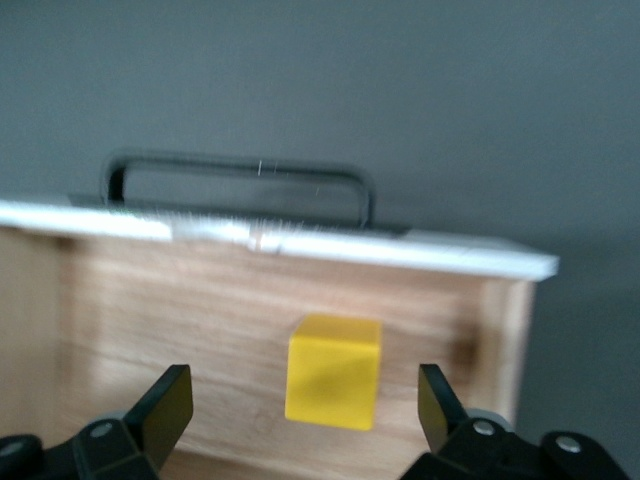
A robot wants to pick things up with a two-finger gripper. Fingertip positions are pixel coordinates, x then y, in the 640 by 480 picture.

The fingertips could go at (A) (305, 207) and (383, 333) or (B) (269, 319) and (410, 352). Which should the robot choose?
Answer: B

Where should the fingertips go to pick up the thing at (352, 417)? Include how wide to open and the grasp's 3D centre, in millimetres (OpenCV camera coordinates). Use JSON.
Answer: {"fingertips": [[277, 354], [395, 367]], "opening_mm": 68, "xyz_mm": [8, 68, 221]}

